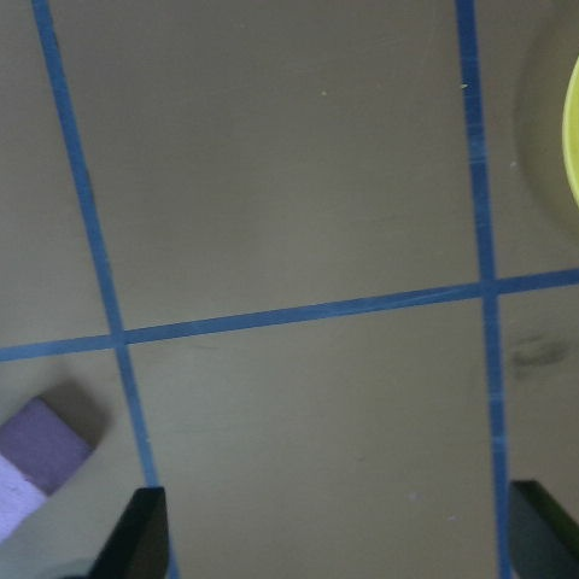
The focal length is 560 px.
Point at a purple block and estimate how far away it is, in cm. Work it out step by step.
Pixel: (35, 439)
Endpoints: (11, 417), (70, 474)
Apparent span = √((70 − 11)² + (474 − 417)²) = 82 px
True span ≈ 5.5 cm
Distance = focal length × true span ÷ apparent span = 560 × 5.5 ÷ 82 = 37.6 cm
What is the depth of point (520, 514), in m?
0.14
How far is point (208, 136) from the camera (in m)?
0.34
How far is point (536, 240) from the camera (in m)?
0.33
